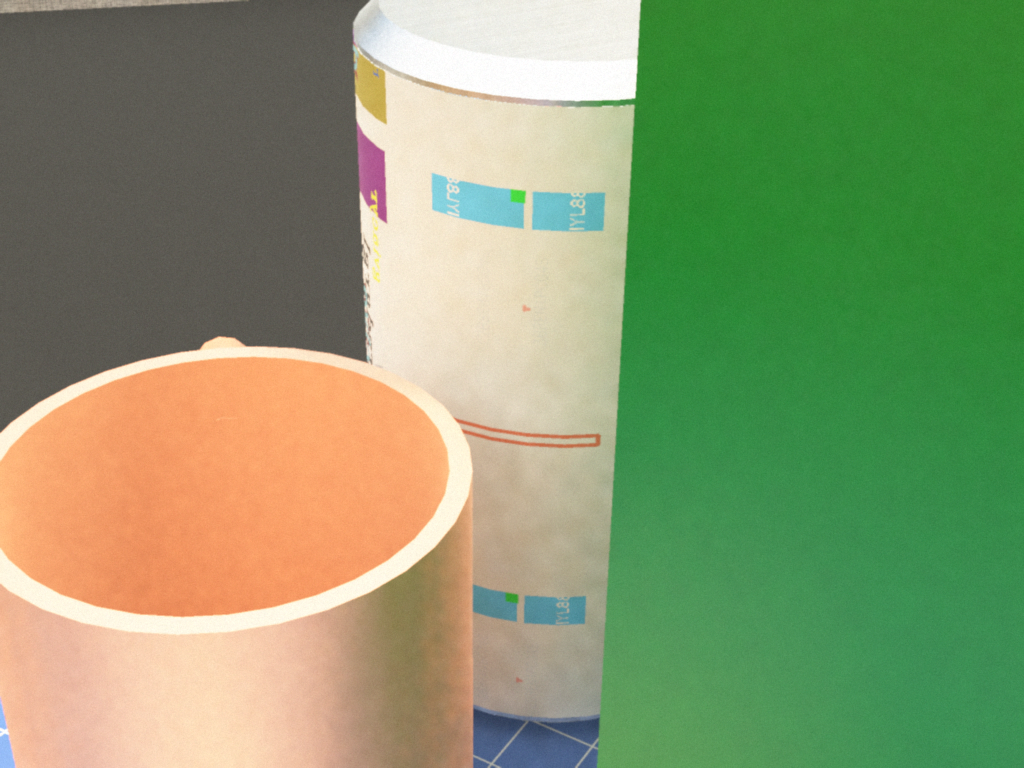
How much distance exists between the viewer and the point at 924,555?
0.447 feet

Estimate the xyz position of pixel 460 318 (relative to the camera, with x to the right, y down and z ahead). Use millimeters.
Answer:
(-8, -10, 226)

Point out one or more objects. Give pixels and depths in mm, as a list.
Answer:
- mug (234, 533): 243 mm

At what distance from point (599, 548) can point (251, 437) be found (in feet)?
0.19

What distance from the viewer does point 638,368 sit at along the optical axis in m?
0.14

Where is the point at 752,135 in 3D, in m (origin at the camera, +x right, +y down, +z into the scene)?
(0.020, -0.020, 0.124)

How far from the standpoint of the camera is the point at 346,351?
220.9cm

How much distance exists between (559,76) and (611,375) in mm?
47

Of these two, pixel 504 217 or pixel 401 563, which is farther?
pixel 504 217

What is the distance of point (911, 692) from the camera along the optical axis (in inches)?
5.68

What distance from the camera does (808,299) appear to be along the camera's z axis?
129 mm

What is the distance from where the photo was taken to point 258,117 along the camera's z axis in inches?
118.40

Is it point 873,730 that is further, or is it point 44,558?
point 44,558

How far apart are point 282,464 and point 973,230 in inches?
5.49

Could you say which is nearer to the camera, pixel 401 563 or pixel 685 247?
pixel 685 247

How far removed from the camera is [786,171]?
0.12 meters

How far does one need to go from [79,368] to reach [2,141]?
921 millimetres

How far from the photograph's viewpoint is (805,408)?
134mm
